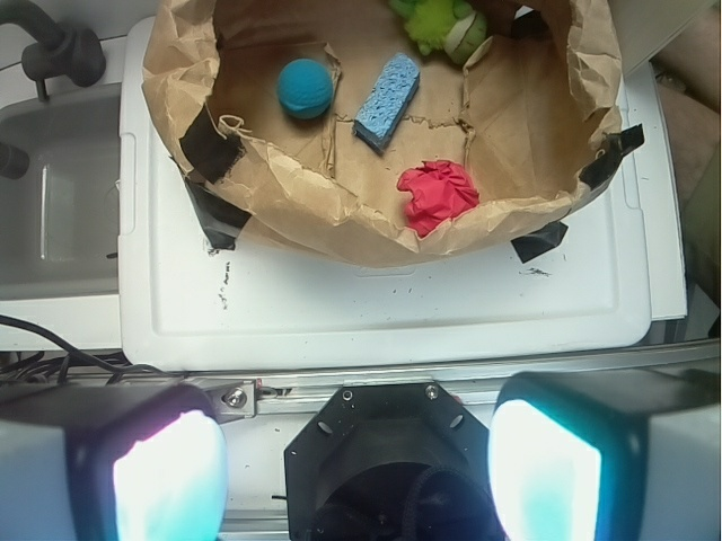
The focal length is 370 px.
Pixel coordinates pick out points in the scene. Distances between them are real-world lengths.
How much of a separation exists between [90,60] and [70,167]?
0.10 metres

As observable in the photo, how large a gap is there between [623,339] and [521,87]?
211 millimetres

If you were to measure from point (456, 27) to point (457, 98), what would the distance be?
51 millimetres

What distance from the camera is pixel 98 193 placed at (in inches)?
12.95

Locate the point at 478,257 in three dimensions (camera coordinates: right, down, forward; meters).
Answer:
(0.103, -0.014, 0.281)

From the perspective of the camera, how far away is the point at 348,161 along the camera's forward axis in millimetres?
289

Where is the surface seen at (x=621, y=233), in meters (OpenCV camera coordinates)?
(0.216, -0.033, 0.276)

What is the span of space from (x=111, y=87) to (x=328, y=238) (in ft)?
0.93

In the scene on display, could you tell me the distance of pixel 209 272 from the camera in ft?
0.95

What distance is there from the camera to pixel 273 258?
28.7cm

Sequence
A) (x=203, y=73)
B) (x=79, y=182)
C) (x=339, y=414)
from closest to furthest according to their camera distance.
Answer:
1. (x=203, y=73)
2. (x=339, y=414)
3. (x=79, y=182)

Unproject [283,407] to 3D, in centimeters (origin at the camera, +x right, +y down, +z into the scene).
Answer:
(-4.5, 10.0, 28.1)

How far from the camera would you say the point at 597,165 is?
15.8cm

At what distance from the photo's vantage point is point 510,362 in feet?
0.91

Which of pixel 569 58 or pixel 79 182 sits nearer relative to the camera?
pixel 569 58

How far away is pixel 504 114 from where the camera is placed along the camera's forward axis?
0.941 ft

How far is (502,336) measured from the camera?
0.28 metres

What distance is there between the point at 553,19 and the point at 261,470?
1.256 ft

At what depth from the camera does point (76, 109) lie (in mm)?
320

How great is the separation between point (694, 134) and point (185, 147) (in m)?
0.41

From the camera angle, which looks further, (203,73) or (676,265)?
(676,265)

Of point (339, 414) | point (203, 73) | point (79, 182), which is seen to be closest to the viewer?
point (203, 73)
